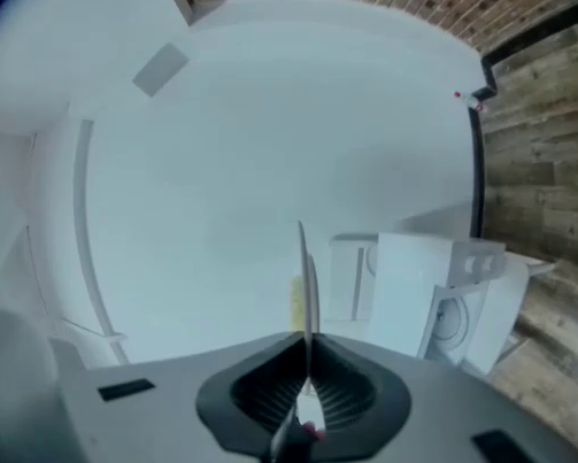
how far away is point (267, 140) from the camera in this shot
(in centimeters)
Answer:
Roughly 57.4 centimeters.
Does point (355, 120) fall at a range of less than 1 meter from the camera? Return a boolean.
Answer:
true
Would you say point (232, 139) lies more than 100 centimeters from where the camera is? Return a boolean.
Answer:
false
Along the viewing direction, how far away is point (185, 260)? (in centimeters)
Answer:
Somewhere near 63.7 centimeters.
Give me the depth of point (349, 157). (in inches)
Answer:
About 22.4 inches from the camera.
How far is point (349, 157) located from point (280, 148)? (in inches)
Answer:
approx 9.6 inches
